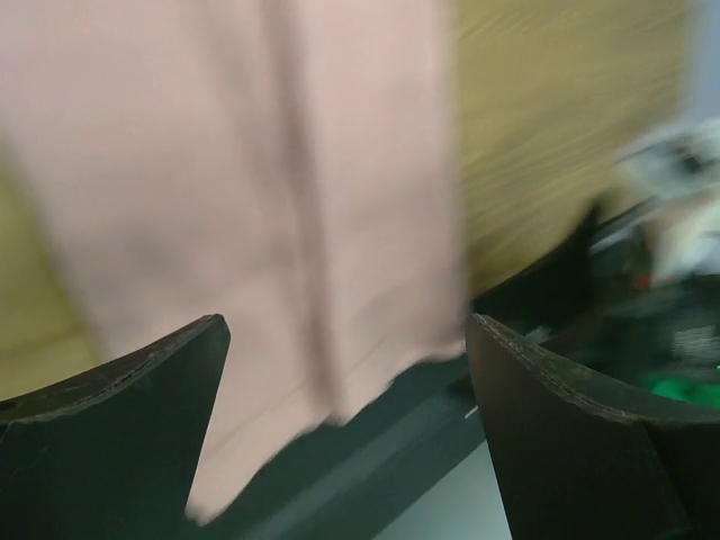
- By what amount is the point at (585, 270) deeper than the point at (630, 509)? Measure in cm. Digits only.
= 22.6
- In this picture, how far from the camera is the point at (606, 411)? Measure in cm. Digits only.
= 6.9
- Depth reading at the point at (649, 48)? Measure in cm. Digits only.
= 41.8
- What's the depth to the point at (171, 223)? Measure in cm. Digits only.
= 19.1
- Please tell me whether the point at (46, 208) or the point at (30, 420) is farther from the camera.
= point at (46, 208)
